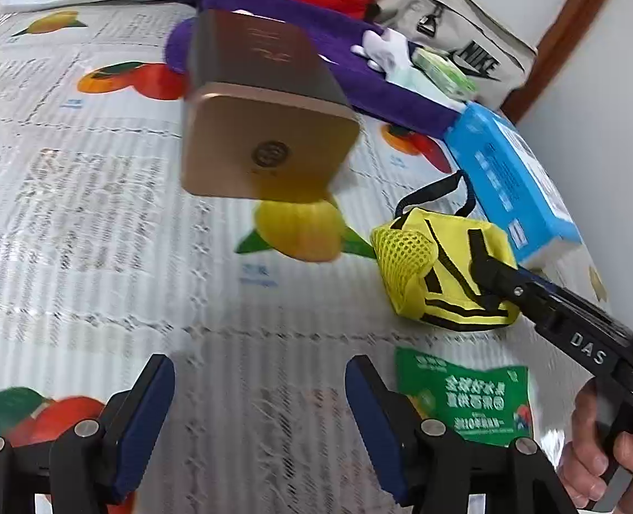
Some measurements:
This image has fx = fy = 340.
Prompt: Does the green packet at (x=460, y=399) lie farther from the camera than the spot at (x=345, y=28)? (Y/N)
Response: N

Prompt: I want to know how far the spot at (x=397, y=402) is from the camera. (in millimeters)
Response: The camera is separated from the spot at (x=397, y=402) by 85 mm.

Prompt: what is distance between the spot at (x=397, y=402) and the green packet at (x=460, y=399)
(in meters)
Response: From the spot at (x=397, y=402) to the green packet at (x=460, y=399) it is 0.103 m.

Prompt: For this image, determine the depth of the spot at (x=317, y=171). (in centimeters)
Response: In this image, the depth of the spot at (x=317, y=171) is roughly 17.3 cm.

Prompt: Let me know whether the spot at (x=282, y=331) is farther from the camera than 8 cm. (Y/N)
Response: Y

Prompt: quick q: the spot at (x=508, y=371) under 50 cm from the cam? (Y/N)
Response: Y

